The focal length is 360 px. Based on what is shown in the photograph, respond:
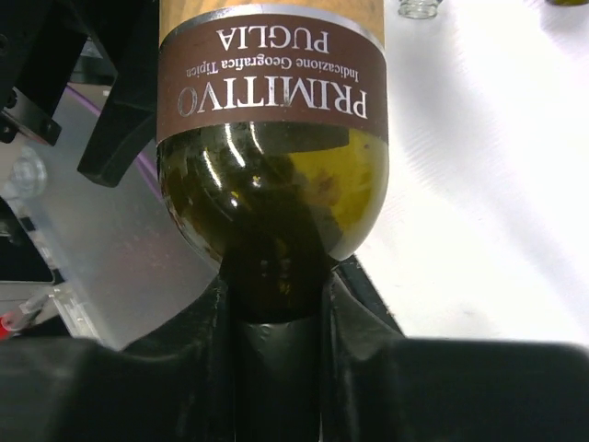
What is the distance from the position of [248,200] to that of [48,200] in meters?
0.70

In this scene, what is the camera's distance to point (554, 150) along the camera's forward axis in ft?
0.91

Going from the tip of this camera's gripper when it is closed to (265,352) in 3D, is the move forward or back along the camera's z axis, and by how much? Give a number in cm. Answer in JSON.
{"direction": "back", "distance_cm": 4.4}

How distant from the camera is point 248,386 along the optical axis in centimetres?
10.6

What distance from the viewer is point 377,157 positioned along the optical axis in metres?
0.11

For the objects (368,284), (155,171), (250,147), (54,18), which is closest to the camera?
(250,147)

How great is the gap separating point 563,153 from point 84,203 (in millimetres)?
640

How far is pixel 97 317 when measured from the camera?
0.66 metres

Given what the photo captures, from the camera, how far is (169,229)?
504 millimetres

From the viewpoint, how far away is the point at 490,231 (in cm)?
31.1

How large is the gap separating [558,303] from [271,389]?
0.30 metres

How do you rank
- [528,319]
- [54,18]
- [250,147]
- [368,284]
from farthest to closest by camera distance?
1. [368,284]
2. [528,319]
3. [54,18]
4. [250,147]

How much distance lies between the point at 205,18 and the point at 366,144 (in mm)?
58

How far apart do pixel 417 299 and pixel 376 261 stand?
2.11 inches

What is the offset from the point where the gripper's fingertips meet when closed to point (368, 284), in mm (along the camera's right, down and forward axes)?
(83, 46, 239)

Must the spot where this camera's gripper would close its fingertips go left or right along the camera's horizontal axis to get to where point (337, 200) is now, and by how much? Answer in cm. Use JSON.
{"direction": "right", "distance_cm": 1.8}

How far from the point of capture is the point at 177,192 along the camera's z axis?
0.11 metres

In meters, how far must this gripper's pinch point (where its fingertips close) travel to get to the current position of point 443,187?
0.23

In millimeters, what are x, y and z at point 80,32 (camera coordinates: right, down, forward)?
(-86, -76, 142)

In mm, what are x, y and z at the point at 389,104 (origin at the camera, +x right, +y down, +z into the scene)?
(84, -107, 327)

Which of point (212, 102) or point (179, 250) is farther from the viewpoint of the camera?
point (179, 250)

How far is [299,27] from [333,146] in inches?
1.33

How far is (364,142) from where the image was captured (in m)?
0.11

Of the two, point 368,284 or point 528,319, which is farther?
point 368,284

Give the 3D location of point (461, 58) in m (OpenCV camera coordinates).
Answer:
(0.134, -0.134, 0.291)

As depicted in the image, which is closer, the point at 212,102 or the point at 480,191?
the point at 212,102

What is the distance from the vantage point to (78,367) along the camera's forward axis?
33 mm
